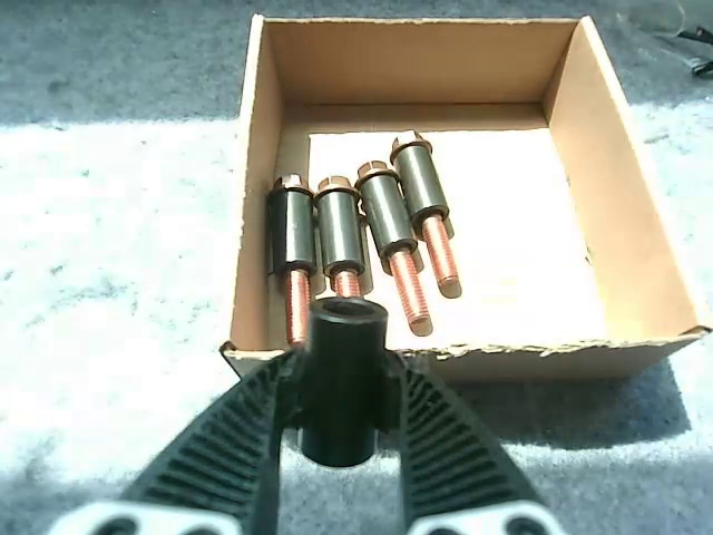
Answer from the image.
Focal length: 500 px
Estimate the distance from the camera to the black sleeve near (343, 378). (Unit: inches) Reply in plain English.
Approximately 4.3 in.
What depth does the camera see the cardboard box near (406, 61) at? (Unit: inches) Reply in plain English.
9.5 in or so.
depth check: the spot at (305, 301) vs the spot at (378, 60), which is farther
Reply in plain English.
The spot at (378, 60) is deeper.
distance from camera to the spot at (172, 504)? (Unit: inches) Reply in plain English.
Approximately 3.0 in.
